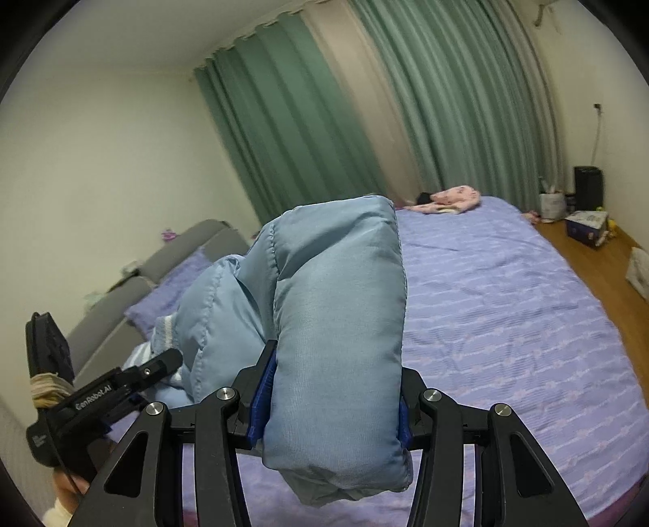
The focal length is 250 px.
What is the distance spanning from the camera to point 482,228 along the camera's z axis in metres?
0.965

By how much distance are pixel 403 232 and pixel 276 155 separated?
1.618 metres

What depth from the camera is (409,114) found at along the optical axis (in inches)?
65.42

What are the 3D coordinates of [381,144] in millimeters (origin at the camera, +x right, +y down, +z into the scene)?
(447, -1138, 1877)

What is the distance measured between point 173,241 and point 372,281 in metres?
1.830

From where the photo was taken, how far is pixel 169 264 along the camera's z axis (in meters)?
1.370

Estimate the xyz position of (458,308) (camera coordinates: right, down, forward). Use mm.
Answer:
(367, 85, 639)

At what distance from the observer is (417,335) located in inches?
24.42

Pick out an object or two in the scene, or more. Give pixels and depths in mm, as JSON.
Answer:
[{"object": "purple bed", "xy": [507, 324], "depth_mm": 518}]

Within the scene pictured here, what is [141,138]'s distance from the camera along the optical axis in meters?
1.365

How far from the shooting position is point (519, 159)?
1.551 meters

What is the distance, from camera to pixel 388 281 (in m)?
0.108

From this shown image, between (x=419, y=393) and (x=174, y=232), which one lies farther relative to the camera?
(x=174, y=232)

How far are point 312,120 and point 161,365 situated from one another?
2287 millimetres

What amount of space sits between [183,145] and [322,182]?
4.632 feet

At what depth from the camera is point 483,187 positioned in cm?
181.3

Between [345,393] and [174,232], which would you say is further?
[174,232]

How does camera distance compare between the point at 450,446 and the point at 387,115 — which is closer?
the point at 450,446
